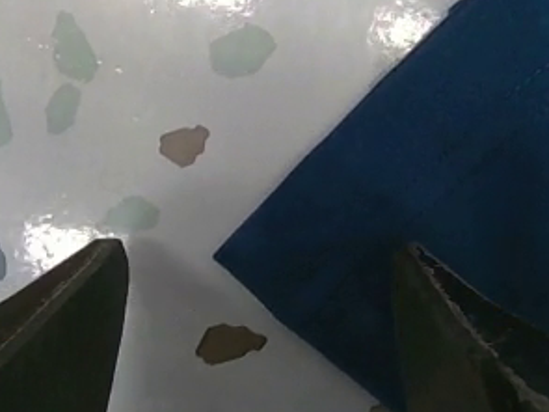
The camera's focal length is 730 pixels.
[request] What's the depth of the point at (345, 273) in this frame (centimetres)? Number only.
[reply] 15.6
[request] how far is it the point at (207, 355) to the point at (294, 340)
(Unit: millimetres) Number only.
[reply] 20
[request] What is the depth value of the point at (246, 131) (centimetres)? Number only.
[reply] 15.6
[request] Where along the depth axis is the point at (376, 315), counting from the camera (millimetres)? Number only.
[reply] 157
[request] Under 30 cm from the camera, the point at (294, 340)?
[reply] Yes.
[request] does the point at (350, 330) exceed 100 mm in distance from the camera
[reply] Yes.
